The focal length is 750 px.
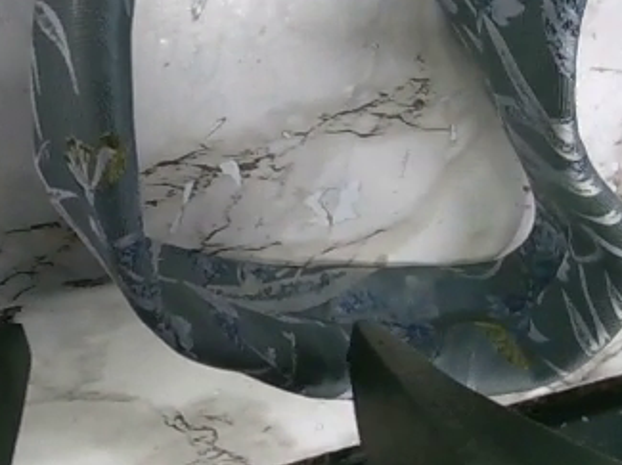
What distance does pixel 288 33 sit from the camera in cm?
14.0

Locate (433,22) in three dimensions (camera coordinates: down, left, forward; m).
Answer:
(-0.042, -0.024, 0.156)

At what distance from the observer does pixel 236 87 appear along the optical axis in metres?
0.140

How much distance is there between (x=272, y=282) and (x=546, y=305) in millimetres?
71

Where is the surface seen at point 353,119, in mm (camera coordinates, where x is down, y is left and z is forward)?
(-24, -8, 159)

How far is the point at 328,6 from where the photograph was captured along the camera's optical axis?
0.463 ft

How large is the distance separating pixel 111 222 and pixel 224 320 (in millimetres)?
40

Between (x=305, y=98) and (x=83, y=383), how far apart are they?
7.8 cm

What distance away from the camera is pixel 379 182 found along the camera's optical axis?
0.570 ft

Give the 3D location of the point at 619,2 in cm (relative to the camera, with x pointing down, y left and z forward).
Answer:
(-5.2, -7.0, 18.0)

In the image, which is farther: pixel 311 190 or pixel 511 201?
pixel 511 201

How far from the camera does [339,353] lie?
16.1cm

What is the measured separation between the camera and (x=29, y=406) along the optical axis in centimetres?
15.8

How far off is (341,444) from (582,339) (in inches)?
3.07

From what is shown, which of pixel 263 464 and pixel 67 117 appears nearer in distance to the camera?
pixel 67 117

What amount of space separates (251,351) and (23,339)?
4.3 cm

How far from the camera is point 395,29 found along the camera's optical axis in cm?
15.2

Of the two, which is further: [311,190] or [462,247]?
[462,247]

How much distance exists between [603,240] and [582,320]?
2.4 cm

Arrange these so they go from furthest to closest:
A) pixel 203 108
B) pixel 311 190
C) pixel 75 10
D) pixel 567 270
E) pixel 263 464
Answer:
pixel 263 464
pixel 567 270
pixel 311 190
pixel 203 108
pixel 75 10

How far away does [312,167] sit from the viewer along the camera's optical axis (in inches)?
6.34

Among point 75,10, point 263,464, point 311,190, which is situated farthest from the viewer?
point 263,464

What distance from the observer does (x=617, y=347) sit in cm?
28.0
